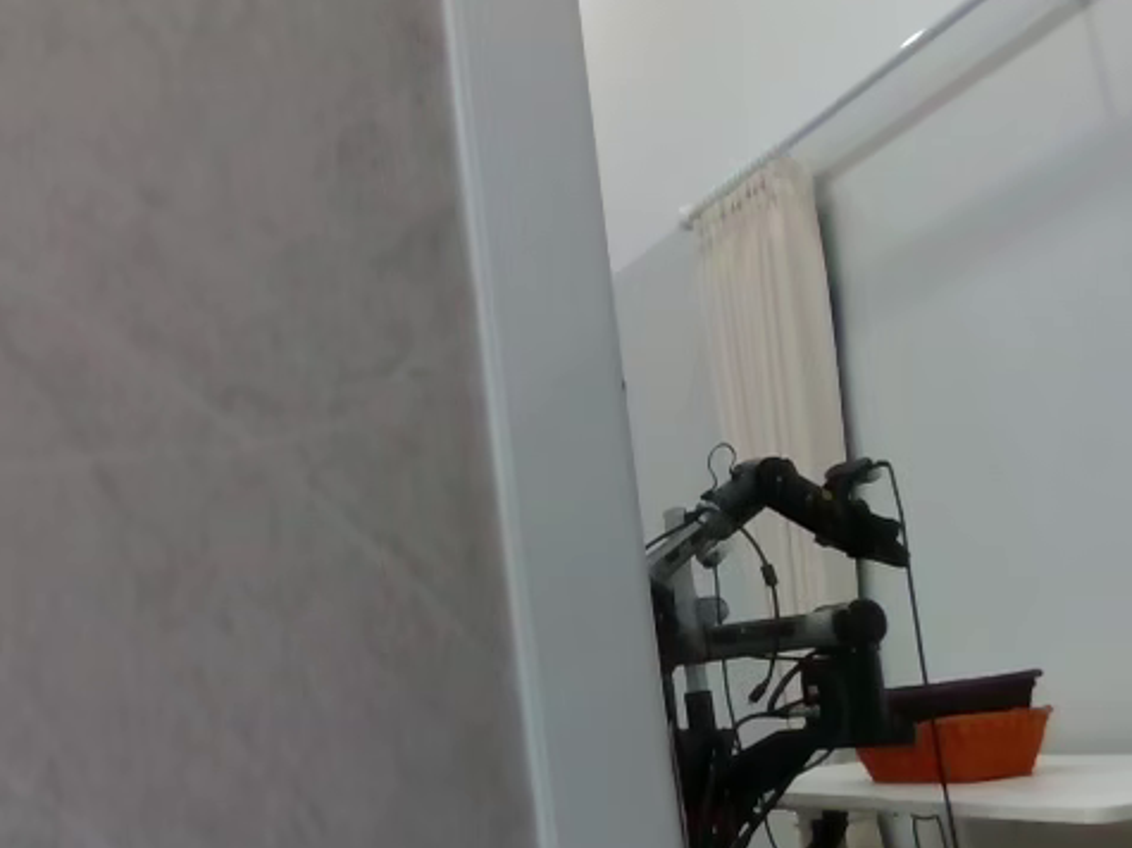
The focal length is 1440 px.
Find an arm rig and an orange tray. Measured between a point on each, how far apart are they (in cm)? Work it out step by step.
Arm rig: at (730, 782), depth ≈ 186.9 cm
Orange tray: at (985, 746), depth ≈ 216.9 cm
Offset across the image ≈ 44.7 cm
Depth offset = 216.9 − 186.9 = 30.0 cm
Straight-line distance = √(offset across the image² + depth offset²) = √(44.7² + 30.0²) = 53.8 cm
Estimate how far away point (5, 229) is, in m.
0.549
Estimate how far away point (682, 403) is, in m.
3.483
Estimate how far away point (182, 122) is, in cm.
57.1
